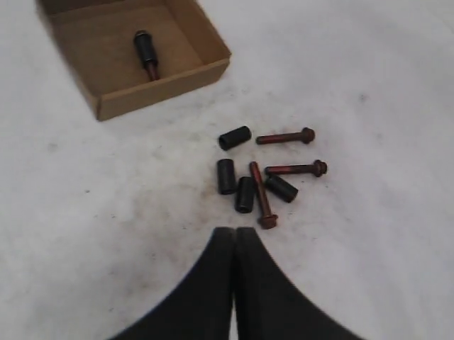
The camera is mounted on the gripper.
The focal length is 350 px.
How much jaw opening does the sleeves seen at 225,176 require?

2 cm

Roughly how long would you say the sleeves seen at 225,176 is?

4 cm

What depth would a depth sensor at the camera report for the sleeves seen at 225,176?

35 cm

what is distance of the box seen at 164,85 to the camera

35 cm

